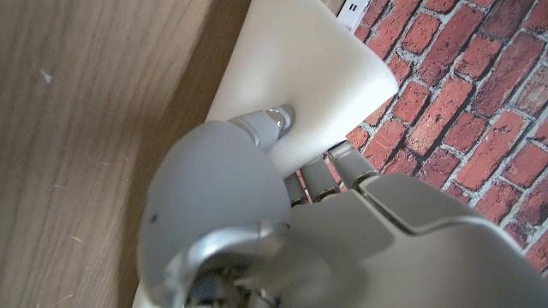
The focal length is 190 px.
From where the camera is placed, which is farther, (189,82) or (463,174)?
(463,174)

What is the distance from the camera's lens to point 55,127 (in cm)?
10.9

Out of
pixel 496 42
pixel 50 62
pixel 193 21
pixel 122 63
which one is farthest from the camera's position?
pixel 496 42

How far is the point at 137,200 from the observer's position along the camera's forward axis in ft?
0.64

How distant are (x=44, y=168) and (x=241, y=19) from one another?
18.8cm

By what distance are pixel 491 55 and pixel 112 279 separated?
818 millimetres

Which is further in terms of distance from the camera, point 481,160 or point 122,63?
point 481,160

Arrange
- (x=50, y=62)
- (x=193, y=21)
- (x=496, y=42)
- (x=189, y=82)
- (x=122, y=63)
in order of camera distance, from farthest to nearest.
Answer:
(x=496, y=42) → (x=189, y=82) → (x=193, y=21) → (x=122, y=63) → (x=50, y=62)

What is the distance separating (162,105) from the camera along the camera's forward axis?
0.16 metres

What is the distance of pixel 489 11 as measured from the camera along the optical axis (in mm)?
448

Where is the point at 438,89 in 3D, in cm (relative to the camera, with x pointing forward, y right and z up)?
(47.3, 41.9, 15.8)

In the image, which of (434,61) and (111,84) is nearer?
(111,84)

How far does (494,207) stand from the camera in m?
0.45

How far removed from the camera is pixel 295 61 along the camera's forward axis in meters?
0.13

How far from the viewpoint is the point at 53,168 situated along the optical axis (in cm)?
11.8

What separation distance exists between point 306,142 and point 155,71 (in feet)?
0.40

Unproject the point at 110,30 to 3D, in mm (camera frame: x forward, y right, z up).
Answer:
(109, -90, 67)

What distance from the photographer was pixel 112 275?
0.22m

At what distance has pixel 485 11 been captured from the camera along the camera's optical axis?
449 mm

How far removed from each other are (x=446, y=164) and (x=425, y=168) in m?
0.05

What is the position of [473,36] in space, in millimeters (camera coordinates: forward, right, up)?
(456, 485, 269)

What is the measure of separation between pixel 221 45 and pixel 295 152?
13.3 cm

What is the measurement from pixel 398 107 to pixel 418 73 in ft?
0.29
